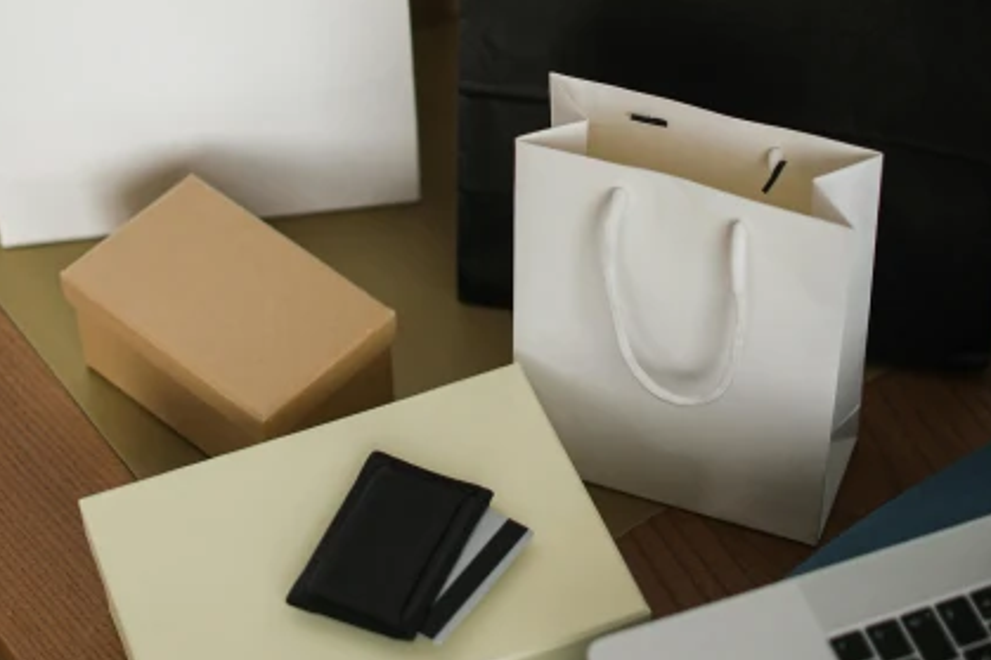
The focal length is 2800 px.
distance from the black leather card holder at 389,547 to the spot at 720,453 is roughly 0.22 m
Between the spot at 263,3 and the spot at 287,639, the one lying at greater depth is the spot at 263,3.
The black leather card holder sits 1.56 m from the camera.
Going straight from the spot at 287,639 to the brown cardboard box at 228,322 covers 0.26 m.
